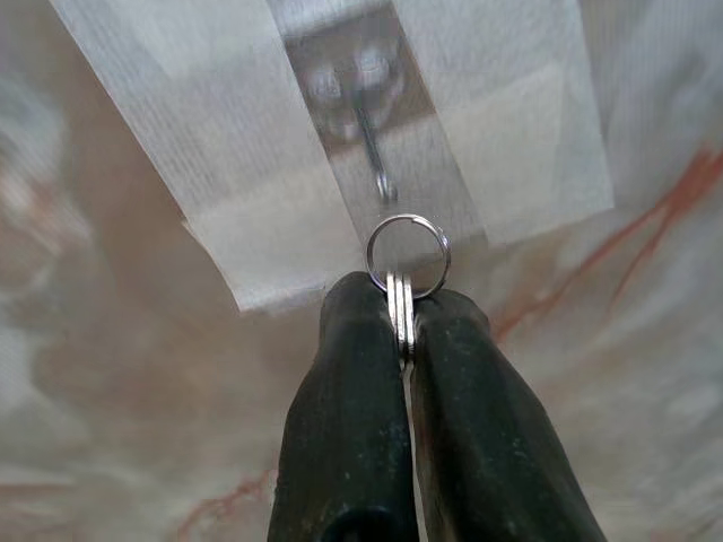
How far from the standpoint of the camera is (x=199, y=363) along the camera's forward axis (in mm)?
127

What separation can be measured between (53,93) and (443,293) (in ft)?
0.300

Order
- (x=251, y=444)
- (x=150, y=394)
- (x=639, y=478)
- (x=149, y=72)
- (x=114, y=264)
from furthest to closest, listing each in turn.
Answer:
(x=639, y=478) > (x=251, y=444) > (x=150, y=394) > (x=114, y=264) > (x=149, y=72)

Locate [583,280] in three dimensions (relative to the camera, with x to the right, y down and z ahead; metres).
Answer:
(0.066, 0.004, 0.136)

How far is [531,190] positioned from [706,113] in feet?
0.153

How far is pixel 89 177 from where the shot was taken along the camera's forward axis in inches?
3.74

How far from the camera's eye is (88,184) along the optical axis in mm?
96

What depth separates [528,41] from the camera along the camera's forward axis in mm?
94

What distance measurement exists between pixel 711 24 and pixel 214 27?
0.106 metres

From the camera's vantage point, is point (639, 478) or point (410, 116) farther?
point (639, 478)

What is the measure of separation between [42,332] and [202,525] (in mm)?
104

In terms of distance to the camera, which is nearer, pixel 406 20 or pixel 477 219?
pixel 406 20

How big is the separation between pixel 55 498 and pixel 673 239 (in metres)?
0.213

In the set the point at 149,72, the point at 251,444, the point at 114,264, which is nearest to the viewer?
the point at 149,72

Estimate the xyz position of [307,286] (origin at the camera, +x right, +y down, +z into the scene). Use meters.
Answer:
(-0.015, 0.005, 0.118)

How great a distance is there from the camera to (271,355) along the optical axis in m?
0.130

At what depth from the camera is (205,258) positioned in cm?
10.9

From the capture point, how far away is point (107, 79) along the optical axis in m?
0.085

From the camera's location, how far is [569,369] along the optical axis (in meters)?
0.159

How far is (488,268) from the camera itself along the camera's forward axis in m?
0.126

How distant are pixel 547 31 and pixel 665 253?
0.082 metres

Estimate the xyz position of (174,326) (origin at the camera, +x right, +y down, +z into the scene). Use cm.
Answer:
(-5.0, 1.6, 11.9)

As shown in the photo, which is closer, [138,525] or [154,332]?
[154,332]
